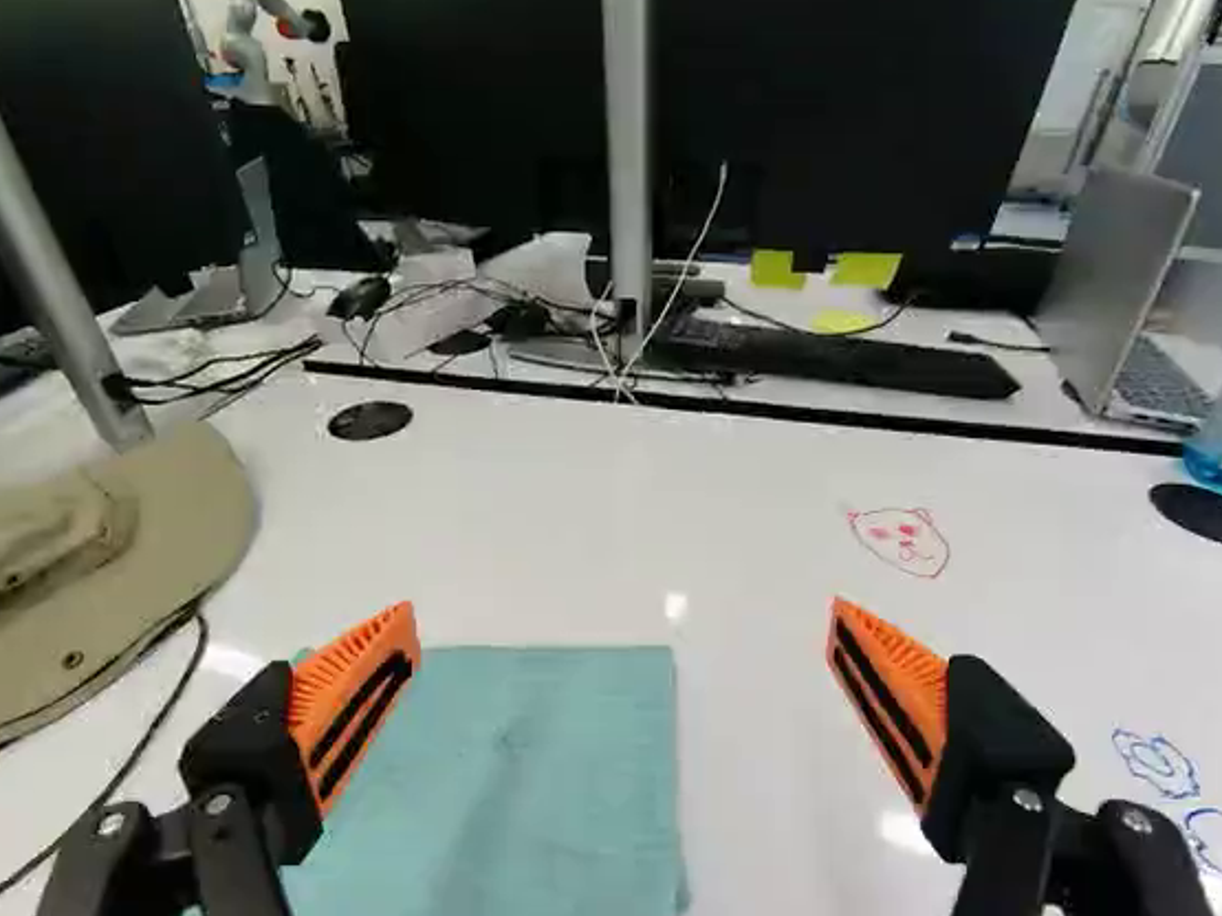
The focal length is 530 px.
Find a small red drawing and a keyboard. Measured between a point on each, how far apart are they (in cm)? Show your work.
Small red drawing: pixel (901, 538), depth ≈ 43.9 cm
Keyboard: pixel (696, 344), depth ≈ 66.3 cm
Difference across the image ≈ 26.6 cm
Depth difference = 66.3 - 43.9 = 22.4 cm
Straight-line distance = √(difference across the image² + depth difference²) = √(26.6² + 22.4²) = 34.8 cm
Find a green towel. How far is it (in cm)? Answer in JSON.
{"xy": [492, 864], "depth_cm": 24.1}
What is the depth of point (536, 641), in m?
0.352
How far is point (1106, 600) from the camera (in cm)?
38.5
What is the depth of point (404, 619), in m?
0.173
